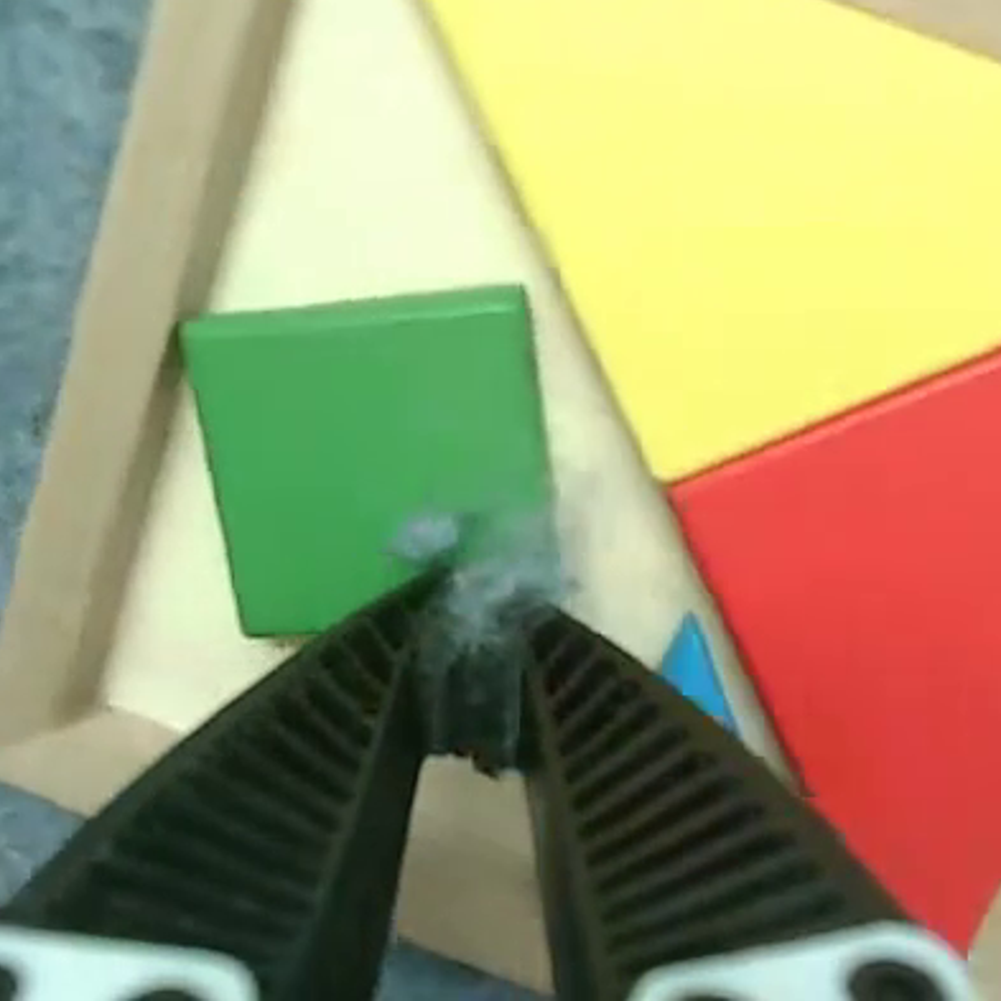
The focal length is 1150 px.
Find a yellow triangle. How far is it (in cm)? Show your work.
Pixel: (801, 205)
Edge pixels: (666, 478), (842, 6)
Size in pixels = √((842 − 666)² + (478 − 6)²) = 504 px
Physical size ≈ 4.7 cm
Depth = focal length × physical size ÷ size in pixels = 1150 × 4.7 ÷ 504 = 10.7 cm
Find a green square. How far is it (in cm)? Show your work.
Pixel: (357, 416)
Edge pixels: (212, 480), (543, 437)
Size in pixels = √((543 − 212)² + (480 − 437)²) = 334 px
Physical size ≈ 3.5 cm
Depth = focal length × physical size ÷ size in pixels = 1150 × 3.5 ÷ 334 = 12.1 cm
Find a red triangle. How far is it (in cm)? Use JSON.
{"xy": [936, 566], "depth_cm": 11.6}
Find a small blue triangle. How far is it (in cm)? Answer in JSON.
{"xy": [686, 655], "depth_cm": 12.4}
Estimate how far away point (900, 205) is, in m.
0.108
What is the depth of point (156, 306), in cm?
11.7
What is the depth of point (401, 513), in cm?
11.8
